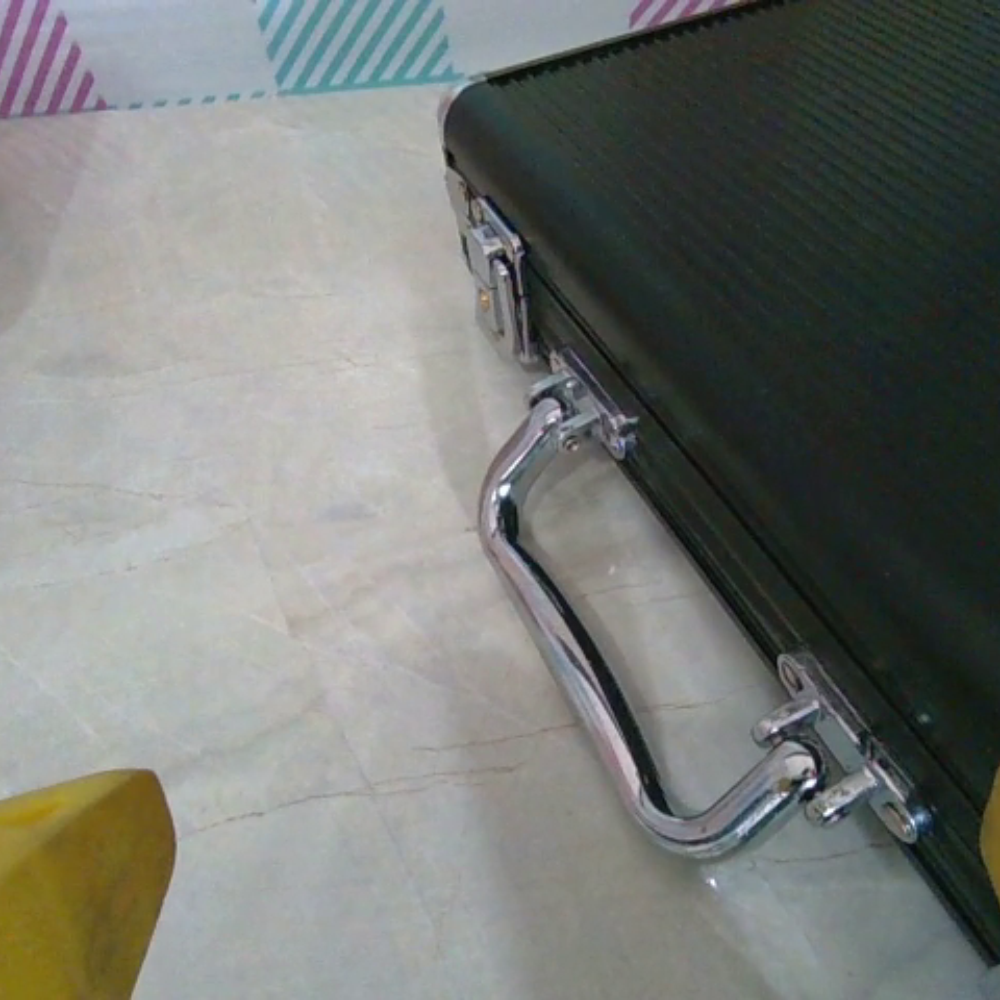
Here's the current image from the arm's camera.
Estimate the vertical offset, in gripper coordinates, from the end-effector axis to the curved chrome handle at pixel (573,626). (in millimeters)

32 millimetres down

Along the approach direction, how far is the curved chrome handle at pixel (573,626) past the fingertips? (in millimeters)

82 millimetres

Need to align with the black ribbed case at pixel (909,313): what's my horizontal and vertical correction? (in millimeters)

62 millimetres right; 38 millimetres up

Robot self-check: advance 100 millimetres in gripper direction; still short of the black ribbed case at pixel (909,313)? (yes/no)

no

